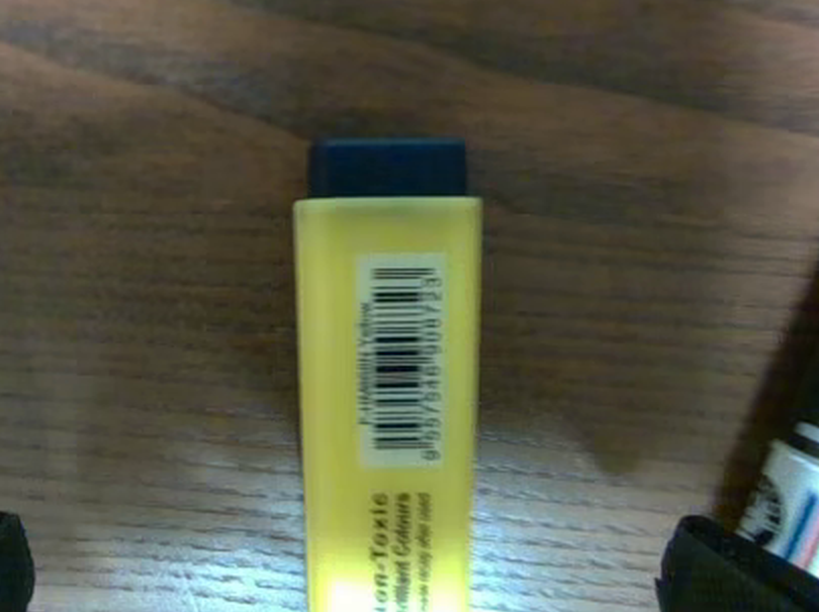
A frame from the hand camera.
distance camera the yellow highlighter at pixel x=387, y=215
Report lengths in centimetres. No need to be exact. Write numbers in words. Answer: nine centimetres
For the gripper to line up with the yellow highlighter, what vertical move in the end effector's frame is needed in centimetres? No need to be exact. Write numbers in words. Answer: five centimetres up
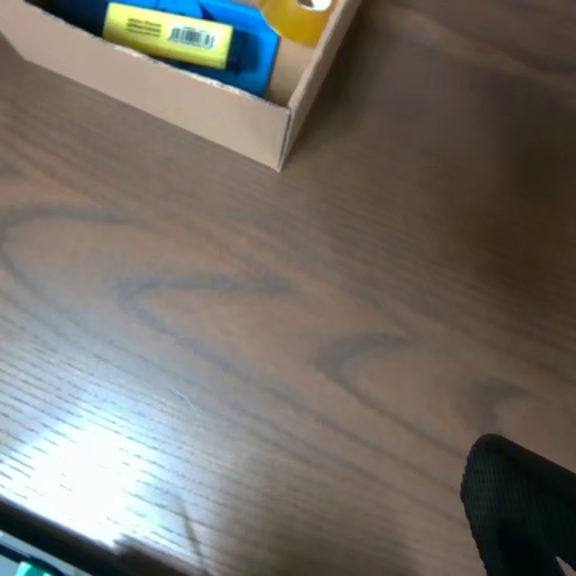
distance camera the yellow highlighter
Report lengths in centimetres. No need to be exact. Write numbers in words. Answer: thirty centimetres
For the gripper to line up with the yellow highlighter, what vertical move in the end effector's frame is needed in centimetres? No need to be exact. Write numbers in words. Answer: eight centimetres up
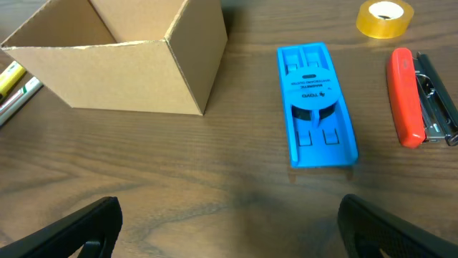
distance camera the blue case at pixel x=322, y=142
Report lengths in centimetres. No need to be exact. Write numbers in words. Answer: twenty centimetres
